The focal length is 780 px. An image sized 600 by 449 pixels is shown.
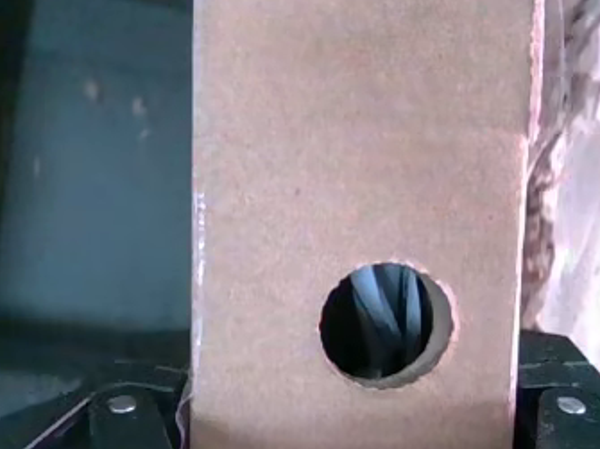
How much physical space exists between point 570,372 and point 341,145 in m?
0.05

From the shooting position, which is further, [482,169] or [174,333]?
[174,333]

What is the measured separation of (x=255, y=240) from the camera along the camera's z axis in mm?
117

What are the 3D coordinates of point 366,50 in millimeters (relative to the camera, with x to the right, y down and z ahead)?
(10, -25, 116)

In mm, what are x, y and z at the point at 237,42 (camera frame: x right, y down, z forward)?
(-9, -26, 115)

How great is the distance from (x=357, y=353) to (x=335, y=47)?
4.9 centimetres

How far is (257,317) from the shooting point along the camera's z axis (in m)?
0.12

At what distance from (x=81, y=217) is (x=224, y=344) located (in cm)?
40.0

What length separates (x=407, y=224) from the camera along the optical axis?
117mm

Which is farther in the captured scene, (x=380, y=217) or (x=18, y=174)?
(x=18, y=174)

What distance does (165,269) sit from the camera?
0.51 m

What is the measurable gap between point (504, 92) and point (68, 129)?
414mm

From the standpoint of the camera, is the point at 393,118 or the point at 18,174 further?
the point at 18,174

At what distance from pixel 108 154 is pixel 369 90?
40.1 cm

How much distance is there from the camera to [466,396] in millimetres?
119

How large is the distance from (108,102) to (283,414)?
40.4 cm

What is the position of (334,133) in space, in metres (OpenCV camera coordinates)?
(0.005, -0.013, 0.116)

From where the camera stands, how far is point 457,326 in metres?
0.12

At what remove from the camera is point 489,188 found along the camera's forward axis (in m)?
0.12

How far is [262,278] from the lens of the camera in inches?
4.61

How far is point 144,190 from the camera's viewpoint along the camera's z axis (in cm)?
49.9
